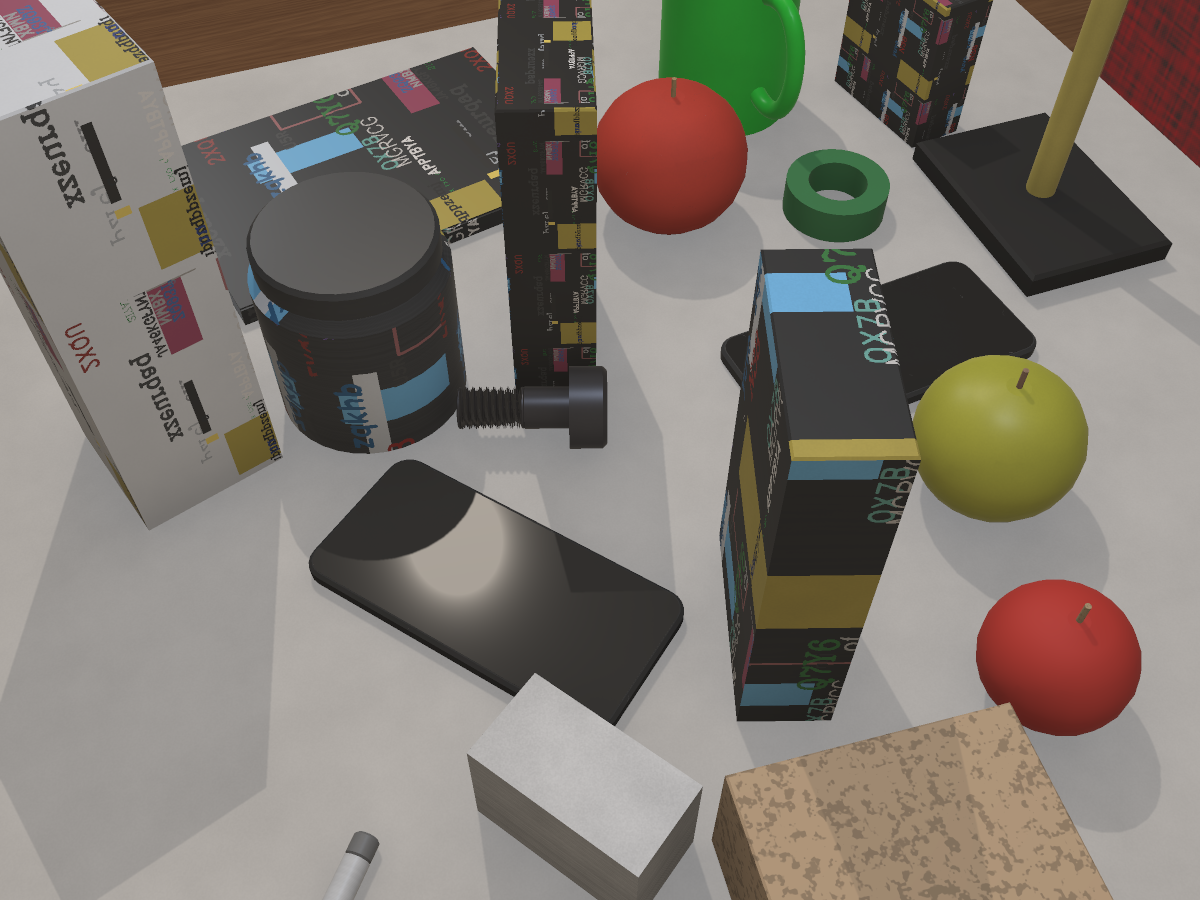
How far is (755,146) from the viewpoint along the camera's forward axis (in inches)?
27.69

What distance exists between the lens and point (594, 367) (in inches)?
21.52

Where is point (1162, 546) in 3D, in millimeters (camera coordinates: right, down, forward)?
(247, 42, 529)

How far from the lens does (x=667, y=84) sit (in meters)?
0.615

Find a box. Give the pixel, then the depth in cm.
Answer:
[548, 184], 47.6 cm

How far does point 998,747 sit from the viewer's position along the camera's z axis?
407mm

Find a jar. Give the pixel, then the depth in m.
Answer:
(358, 310), 0.487 m

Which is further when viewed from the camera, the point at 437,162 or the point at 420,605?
the point at 437,162

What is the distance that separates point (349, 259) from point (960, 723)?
29.5 centimetres

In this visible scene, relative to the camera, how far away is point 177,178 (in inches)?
16.80

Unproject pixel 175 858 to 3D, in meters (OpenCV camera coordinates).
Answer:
(-0.156, 0.150, 0.442)

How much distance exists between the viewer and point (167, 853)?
44.3 cm

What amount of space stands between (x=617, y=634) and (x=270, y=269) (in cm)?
20.5

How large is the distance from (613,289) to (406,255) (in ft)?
0.522

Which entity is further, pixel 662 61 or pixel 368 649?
pixel 662 61

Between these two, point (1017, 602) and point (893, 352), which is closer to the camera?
point (893, 352)

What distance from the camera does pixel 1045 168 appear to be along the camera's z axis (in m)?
0.639

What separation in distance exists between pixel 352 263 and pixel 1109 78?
2.715 feet

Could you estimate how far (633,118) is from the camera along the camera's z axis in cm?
60.4
